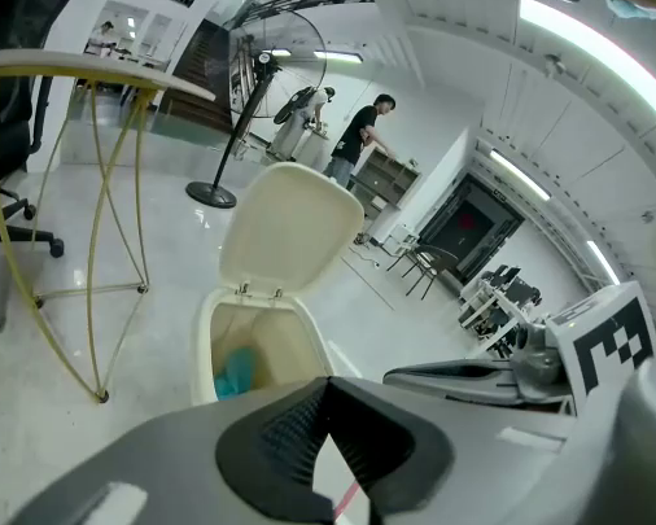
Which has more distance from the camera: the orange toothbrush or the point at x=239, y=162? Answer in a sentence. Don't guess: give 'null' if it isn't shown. null
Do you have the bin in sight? yes
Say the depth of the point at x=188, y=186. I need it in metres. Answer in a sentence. The image puts the point at x=188, y=186 at a depth of 1.30 metres.
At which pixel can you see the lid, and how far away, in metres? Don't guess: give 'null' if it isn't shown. x=296, y=226, 0.29 metres
